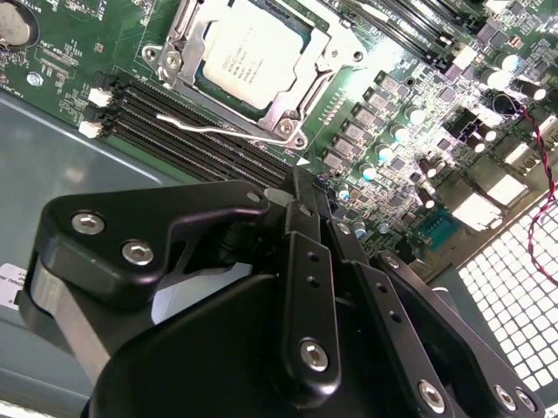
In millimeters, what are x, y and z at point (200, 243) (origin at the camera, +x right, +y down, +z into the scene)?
(-23, 11, 103)

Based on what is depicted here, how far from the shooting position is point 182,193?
9.5 cm

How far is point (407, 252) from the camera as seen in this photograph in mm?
228

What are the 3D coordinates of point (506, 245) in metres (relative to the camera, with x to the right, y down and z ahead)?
(0.123, 0.021, 0.184)

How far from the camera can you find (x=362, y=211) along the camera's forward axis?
22.9cm

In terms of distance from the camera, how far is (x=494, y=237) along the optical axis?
0.193m

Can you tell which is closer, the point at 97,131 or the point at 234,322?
the point at 234,322

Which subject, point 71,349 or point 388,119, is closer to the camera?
point 71,349

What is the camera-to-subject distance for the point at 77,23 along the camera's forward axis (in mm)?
176

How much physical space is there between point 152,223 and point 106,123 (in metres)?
0.138

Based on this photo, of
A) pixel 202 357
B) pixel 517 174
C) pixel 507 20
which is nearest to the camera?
pixel 202 357

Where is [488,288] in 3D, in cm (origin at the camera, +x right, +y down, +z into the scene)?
(11.2, 4.3, 18.2)

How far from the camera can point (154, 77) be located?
189 mm

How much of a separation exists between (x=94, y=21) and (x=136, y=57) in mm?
25

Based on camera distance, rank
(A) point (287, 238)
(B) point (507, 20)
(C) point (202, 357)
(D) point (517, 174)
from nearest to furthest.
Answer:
(C) point (202, 357), (A) point (287, 238), (B) point (507, 20), (D) point (517, 174)

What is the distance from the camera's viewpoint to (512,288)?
17.0cm

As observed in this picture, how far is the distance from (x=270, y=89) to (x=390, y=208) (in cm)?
11.0

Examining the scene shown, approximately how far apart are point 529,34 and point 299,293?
7.34 inches

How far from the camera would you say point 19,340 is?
27.9cm

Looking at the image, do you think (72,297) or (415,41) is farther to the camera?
(415,41)

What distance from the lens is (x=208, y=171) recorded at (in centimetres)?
21.6

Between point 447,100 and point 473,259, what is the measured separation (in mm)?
92

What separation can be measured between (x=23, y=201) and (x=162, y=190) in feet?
0.654
